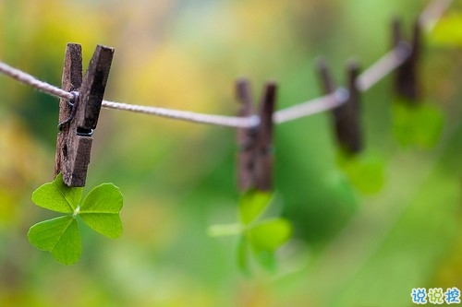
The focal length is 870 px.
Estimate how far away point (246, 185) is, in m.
0.270
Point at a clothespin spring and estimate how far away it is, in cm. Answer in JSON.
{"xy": [73, 109], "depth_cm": 20.2}
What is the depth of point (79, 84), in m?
0.205
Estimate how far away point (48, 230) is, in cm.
20.6
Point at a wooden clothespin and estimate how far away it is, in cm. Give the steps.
Location: (80, 112)
Edge pixels: (67, 185), (99, 45)
Size in the image = √((99 - 67)² + (185 - 45)²) = 144 px
Physical size ≈ 3.3 cm
Depth = focal length · physical size / size in the image = 870 · 3.3 / 144 = 19.9 cm
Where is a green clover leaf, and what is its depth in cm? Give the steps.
Location: (67, 224)
Edge pixels: (28, 238), (122, 196)
Size in the image = √((122 - 28)² + (238 - 196)²) = 103 px
Physical size ≈ 2.5 cm
Depth = focal length · physical size / size in the image = 870 · 2.5 / 103 = 21.1 cm
